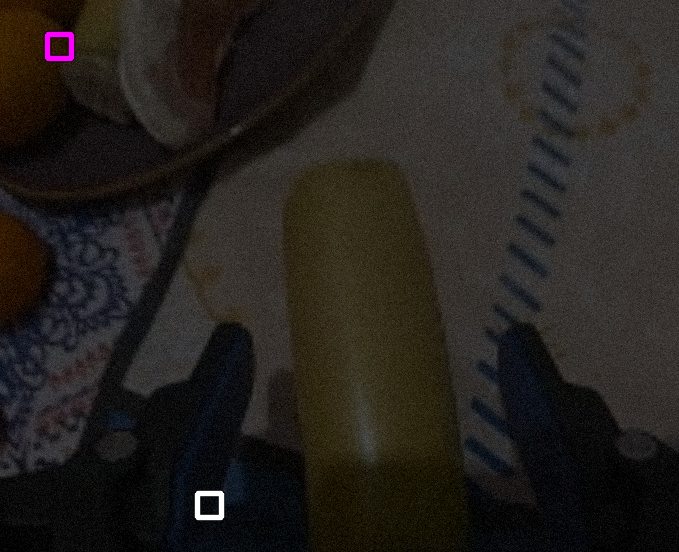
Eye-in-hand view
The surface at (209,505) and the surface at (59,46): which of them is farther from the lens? surface at (59,46)
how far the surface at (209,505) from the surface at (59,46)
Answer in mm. 171
